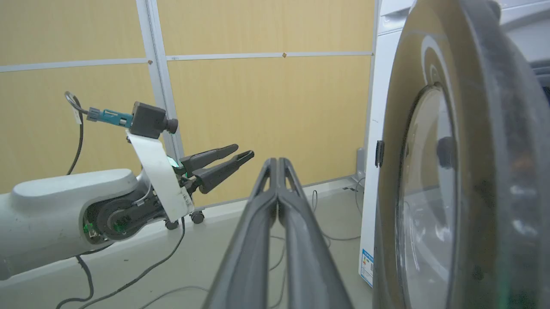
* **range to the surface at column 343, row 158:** 1239 mm.
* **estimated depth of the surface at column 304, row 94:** 1021 mm.
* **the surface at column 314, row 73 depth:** 1001 mm.
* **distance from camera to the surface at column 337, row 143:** 1186 mm.
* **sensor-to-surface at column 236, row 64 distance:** 877 mm.
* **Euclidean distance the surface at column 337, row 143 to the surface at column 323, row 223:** 458 mm.
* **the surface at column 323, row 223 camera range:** 963 mm.
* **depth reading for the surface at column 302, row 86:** 1005 mm.
